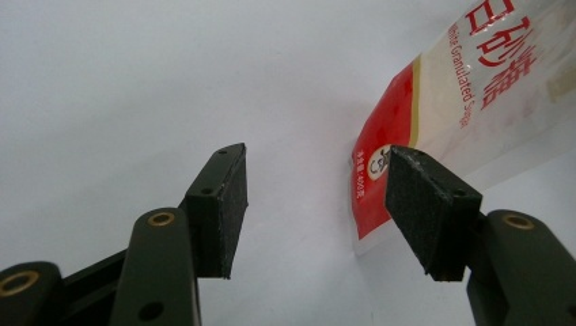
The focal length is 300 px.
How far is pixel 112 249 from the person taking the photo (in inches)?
5.52

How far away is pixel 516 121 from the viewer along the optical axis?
3.76 inches

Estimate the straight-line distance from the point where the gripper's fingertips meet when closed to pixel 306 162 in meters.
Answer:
0.083

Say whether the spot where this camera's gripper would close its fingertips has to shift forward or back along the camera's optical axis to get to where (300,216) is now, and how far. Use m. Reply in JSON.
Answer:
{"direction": "forward", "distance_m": 0.063}

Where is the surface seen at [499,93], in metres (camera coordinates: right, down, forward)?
(0.079, -0.026, 0.110)

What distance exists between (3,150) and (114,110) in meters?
0.054

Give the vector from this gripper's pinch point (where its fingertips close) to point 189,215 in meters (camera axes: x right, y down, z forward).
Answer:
(-0.035, 0.012, -0.036)

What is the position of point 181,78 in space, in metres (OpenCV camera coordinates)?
(-0.072, -0.058, 0.199)

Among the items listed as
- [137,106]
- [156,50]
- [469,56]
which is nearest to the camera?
[469,56]

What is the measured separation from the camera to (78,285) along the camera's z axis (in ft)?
0.205

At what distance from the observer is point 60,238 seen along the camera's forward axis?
5.36 inches

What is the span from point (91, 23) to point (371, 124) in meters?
0.200

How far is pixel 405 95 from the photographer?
0.169m

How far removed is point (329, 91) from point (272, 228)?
0.123 meters

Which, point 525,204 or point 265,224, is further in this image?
point 525,204

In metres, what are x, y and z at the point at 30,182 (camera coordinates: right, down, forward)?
(-0.126, 0.010, 0.143)

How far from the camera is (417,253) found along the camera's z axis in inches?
3.33

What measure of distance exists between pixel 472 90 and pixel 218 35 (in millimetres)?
180

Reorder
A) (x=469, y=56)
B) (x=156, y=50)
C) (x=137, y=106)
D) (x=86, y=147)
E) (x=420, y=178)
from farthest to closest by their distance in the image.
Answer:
1. (x=156, y=50)
2. (x=137, y=106)
3. (x=86, y=147)
4. (x=469, y=56)
5. (x=420, y=178)

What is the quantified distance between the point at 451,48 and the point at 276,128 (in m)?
0.111

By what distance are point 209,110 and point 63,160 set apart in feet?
0.277

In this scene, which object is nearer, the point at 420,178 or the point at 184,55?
the point at 420,178

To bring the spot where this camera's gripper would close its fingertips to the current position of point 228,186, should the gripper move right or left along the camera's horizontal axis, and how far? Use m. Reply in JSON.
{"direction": "left", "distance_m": 0.027}

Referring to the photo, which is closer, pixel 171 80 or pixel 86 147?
pixel 86 147

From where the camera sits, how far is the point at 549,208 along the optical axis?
9.57 inches

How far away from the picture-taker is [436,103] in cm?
14.7

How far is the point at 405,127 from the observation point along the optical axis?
16.0 centimetres
